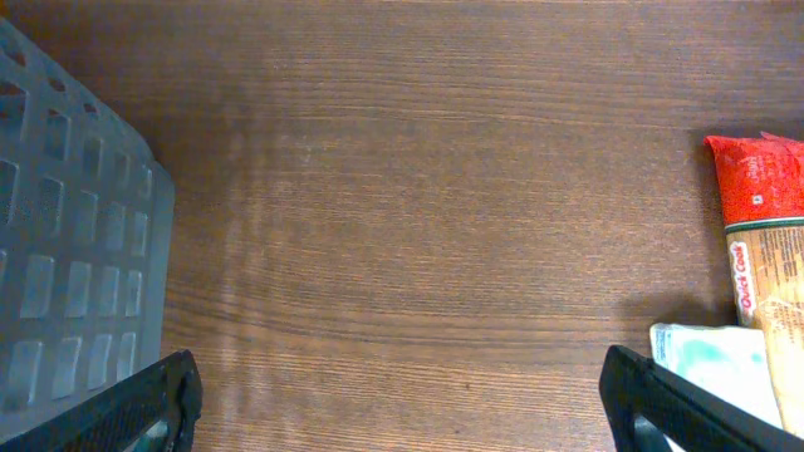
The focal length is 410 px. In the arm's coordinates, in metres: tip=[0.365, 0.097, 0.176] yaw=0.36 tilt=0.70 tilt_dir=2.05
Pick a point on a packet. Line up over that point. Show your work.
Packet: at (758, 162)
Where the gripper would land: (428, 341)
Error right in the image ≈ 0.213 m
Error up in the image ≈ 0.113 m
Image right, in the arm's axes = (cos(yaw), sin(yaw)) = (cos(0.36), sin(0.36)) = (0.936, 0.352)
Image up, in the arm's axes = (-sin(yaw), cos(yaw)) = (-0.352, 0.936)
Move = error right * image right + error up * image up = 0.213 * (0.936, 0.352) + 0.113 * (-0.352, 0.936) = (0.160, 0.181) m
Goal = tip + move = (0.365, 0.097) + (0.160, 0.181) = (0.525, 0.278) m
Length of the move = sqrt(0.160^2 + 0.181^2) = 0.242 m
Lined up to begin with (within 0.02 m)? 0.242 >= 0.02, so no
